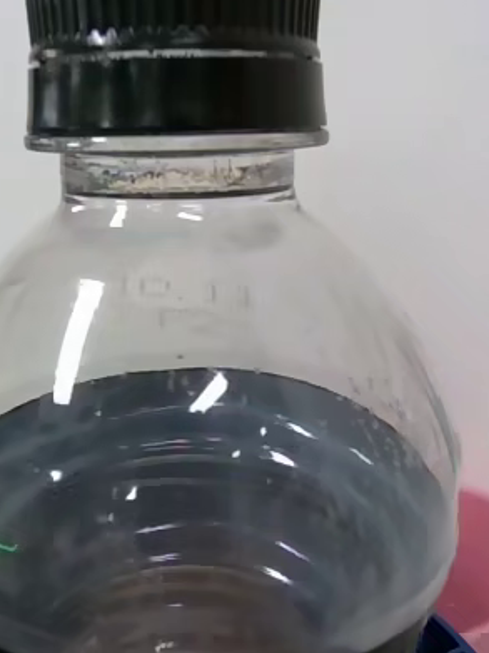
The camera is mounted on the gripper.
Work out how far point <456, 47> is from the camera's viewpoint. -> about 0.357 m
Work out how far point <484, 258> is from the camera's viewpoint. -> about 0.380 m
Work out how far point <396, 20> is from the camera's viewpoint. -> about 0.368 m
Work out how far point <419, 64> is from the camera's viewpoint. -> about 0.369 m
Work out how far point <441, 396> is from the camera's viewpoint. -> about 0.410 m
